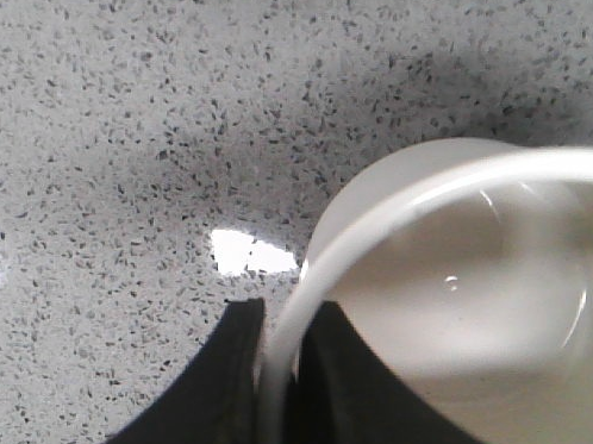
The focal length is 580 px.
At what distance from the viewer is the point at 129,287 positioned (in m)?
0.20

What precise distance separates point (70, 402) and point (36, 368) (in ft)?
0.06

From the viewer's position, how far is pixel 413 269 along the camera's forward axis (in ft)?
0.61

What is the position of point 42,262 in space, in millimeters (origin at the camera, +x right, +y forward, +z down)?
(-86, 197, 14)

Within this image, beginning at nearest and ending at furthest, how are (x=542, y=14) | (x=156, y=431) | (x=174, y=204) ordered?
(x=156, y=431) < (x=542, y=14) < (x=174, y=204)

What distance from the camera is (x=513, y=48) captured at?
16.6 centimetres

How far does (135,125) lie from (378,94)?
76 mm

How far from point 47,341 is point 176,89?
0.10 m

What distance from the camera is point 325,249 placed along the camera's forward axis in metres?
0.10

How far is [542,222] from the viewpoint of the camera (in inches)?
6.87

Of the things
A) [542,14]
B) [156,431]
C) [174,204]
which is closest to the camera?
[156,431]

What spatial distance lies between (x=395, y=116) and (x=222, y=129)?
0.05 metres

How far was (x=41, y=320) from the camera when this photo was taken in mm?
201

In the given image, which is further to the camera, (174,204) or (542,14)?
(174,204)

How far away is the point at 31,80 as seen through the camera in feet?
0.61

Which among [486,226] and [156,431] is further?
[486,226]

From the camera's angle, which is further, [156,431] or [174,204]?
[174,204]

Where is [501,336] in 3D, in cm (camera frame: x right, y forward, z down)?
(6.4, 18.5, 3.5)

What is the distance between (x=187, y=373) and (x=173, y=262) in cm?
10.4

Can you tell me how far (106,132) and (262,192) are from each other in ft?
0.18

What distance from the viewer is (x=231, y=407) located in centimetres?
7.9

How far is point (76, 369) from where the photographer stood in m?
0.20

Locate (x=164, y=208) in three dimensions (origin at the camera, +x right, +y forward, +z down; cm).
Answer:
(-4.3, 18.8, -0.4)
